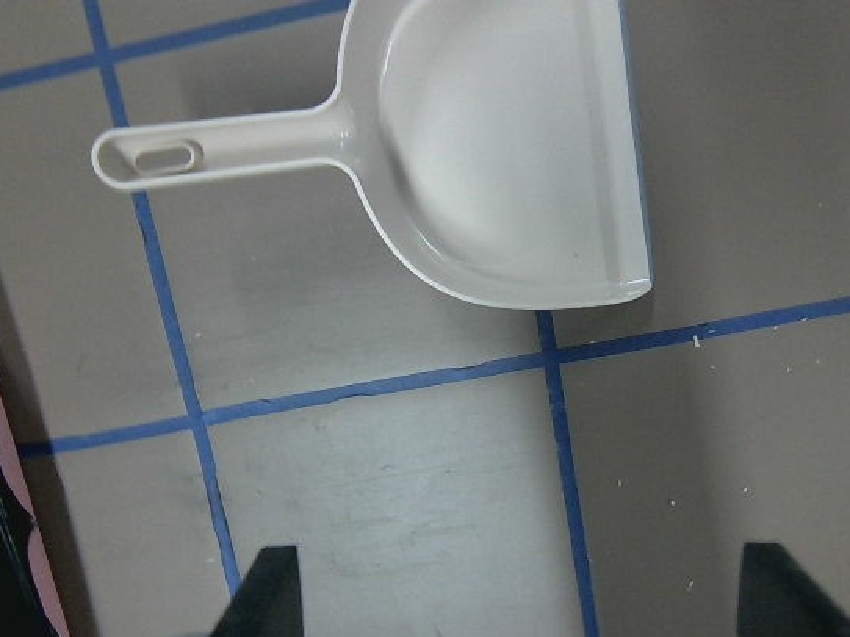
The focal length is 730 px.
- What gripper opening do I need for the dustpan handle?
(a) 4 cm
(b) 3 cm
- (b)
- What length does the dustpan handle have?
(a) 31 cm
(b) 14 cm
- (b)
